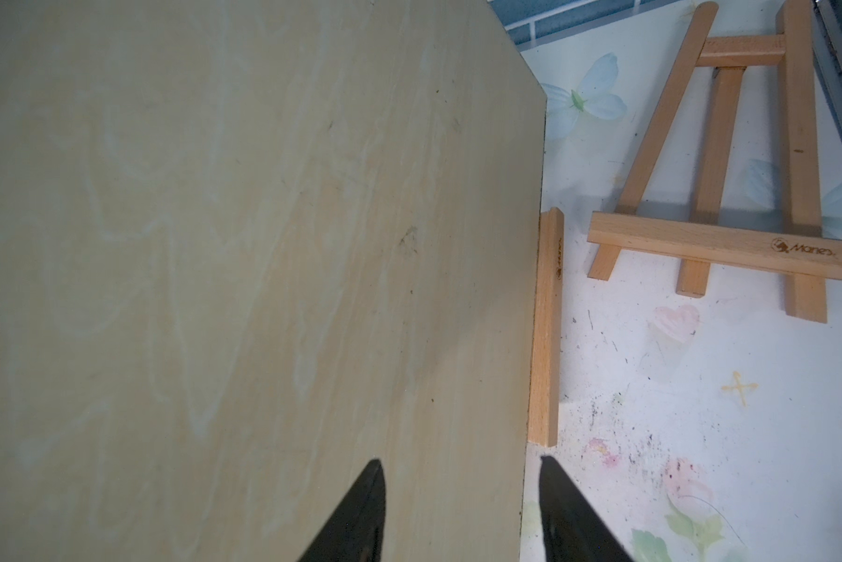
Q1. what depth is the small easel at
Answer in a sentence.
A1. From where the picture was taken, the small easel is about 23.5 centimetres away.

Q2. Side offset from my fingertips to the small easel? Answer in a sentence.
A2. Laterally, the small easel lies away from the gripper tips by 26.6 centimetres to the right.

